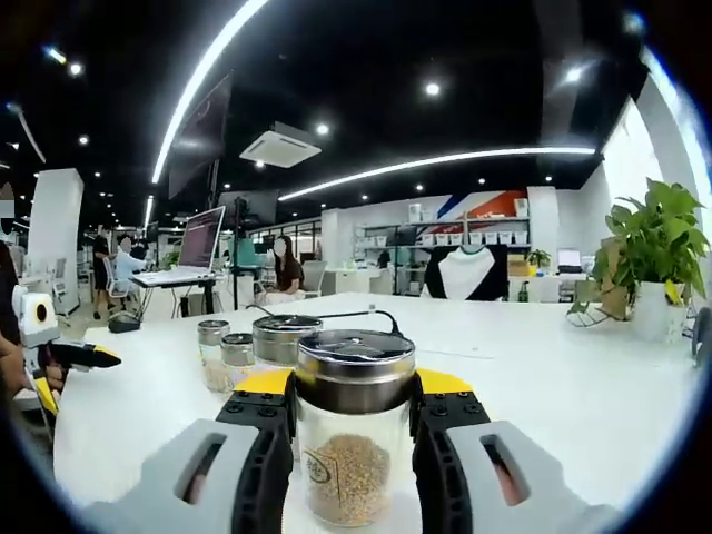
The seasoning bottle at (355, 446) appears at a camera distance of 7.7 centimeters.
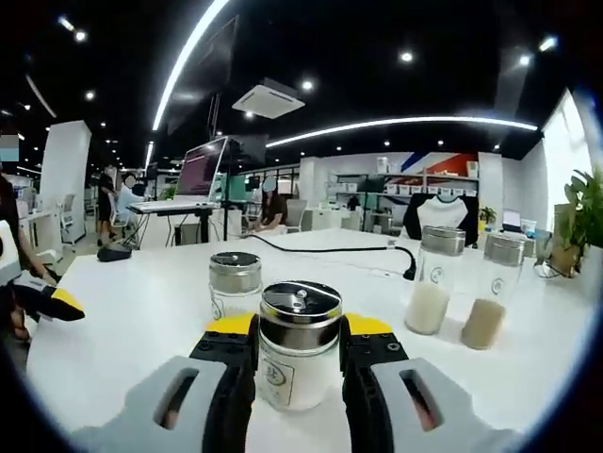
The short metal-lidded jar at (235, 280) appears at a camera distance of 14.1 centimeters.
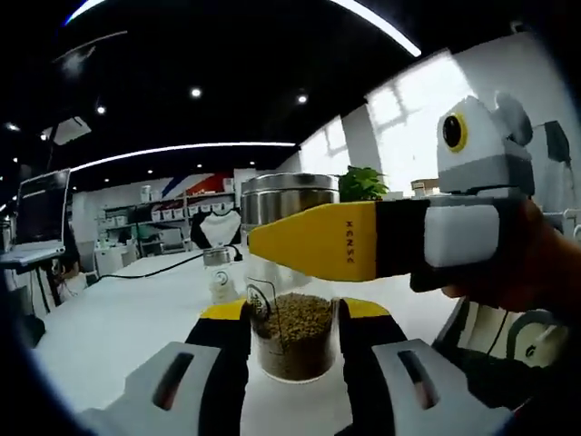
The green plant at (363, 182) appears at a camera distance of 89.0 centimeters.
